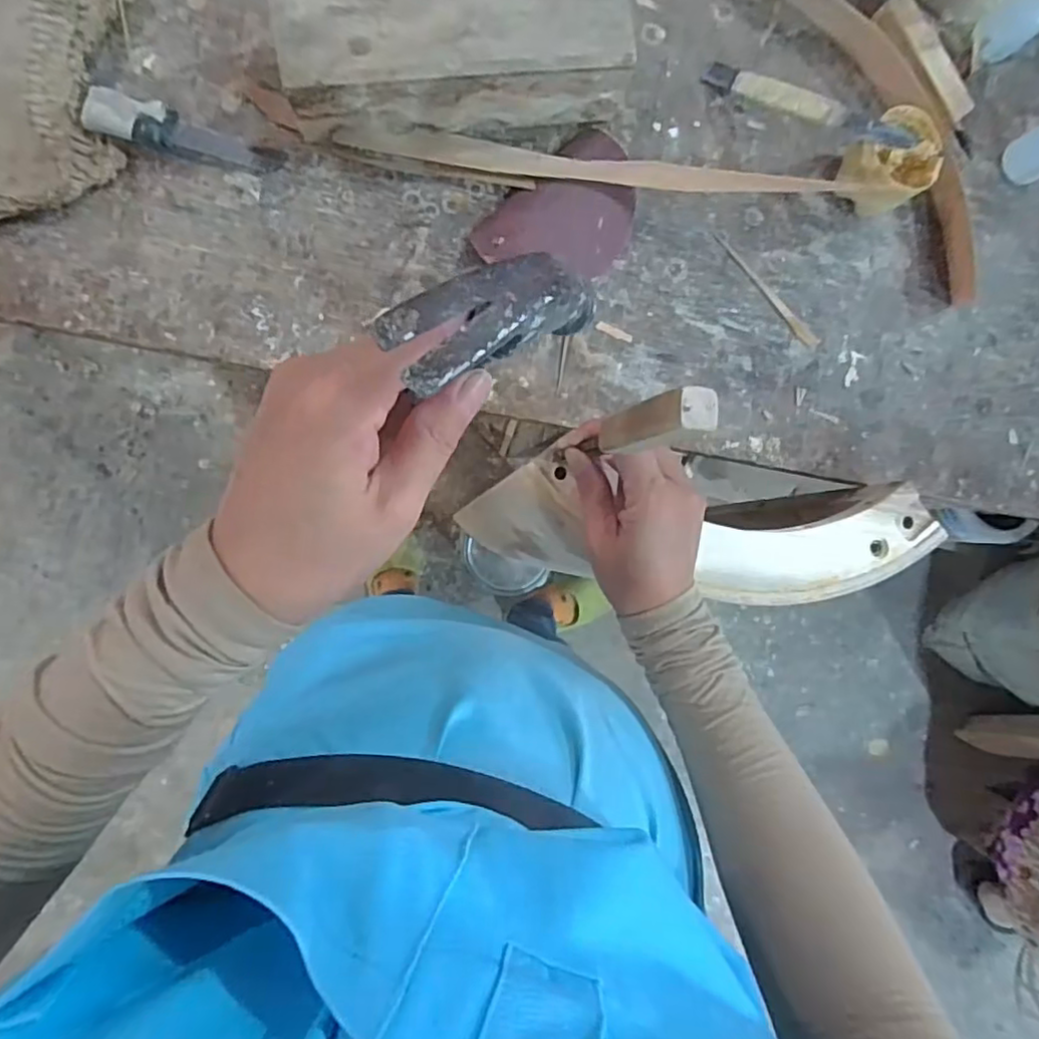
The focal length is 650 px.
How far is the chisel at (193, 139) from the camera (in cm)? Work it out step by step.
Endpoints: (81, 104), (282, 165)
Real size ≈ 13.2 cm
Size in pixels = √((282 − 81)² + (165 − 104)²) = 210 px
Distance from the camera = focal length × real size / size in pixels = 650 × 13.2 / 210 = 40.9 cm
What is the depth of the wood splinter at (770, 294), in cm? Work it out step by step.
Endpoints: (714, 238), (817, 347)
Real size ≈ 10.9 cm
Size in pixels = √((817 − 714)² + (347 − 238)²) = 150 px
Distance from the camera = focal length × real size / size in pixels = 650 × 10.9 / 150 = 47.2 cm
